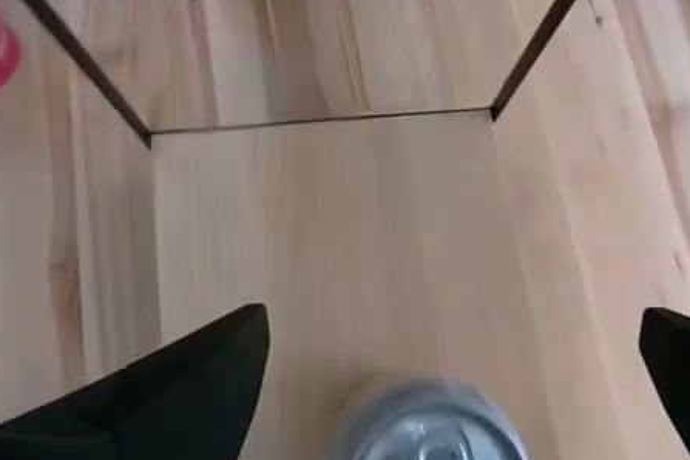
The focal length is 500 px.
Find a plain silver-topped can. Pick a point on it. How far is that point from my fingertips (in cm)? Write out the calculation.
Where the fingertips would meet: at (469, 324), depth ≈ 10.9 cm
Plain silver-topped can: at (429, 456), depth ≈ 14.6 cm
Ahead = object depth − fingertip depth = 14.6 − 10.9 = 3.7 cm
Right of the fingertips ≈ -0.8 cm
Down from the fingertips ≈ 4.5 cm
Distance = √(ahead² + right² + down²) = √(3.7² + (-0.8)² + 4.5²) = 5.9 cm
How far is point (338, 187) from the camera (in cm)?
28.4
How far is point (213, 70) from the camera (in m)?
0.337
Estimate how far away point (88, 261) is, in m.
0.296
